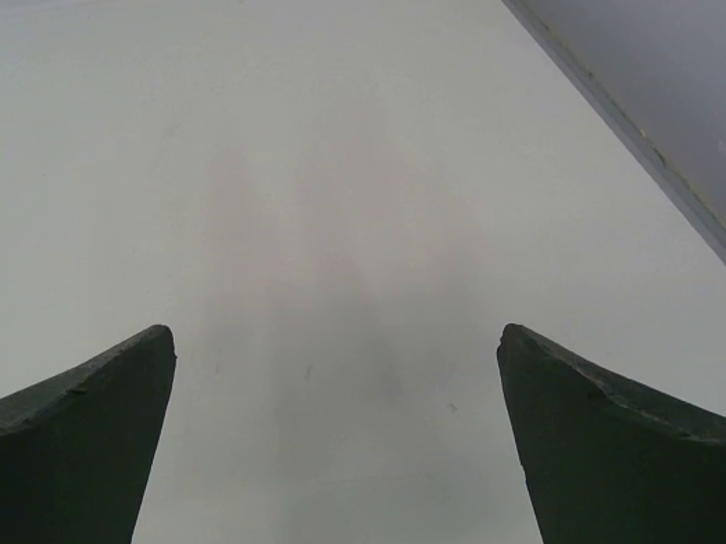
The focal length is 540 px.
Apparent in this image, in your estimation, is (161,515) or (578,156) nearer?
(161,515)

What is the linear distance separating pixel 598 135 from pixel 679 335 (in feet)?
0.520

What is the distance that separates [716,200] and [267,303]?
31.6 cm

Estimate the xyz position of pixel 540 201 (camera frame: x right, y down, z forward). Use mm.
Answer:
(110, -44, 341)

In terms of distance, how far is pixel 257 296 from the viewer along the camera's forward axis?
302mm

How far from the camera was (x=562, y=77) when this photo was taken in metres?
0.422

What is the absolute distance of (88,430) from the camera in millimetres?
95

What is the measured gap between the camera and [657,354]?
0.276m

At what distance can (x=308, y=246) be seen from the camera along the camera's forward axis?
0.323 metres

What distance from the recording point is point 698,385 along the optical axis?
10.47 inches

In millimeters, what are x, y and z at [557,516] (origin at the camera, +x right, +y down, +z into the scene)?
(40, 50, 112)

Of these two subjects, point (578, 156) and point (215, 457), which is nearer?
point (215, 457)

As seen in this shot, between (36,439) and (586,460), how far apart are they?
9.2 centimetres

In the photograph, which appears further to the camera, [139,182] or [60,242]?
[139,182]

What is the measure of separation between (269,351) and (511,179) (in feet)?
0.624

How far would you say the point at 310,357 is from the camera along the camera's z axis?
278 millimetres

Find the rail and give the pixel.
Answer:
(629,135)

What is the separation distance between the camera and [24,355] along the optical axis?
0.921 feet
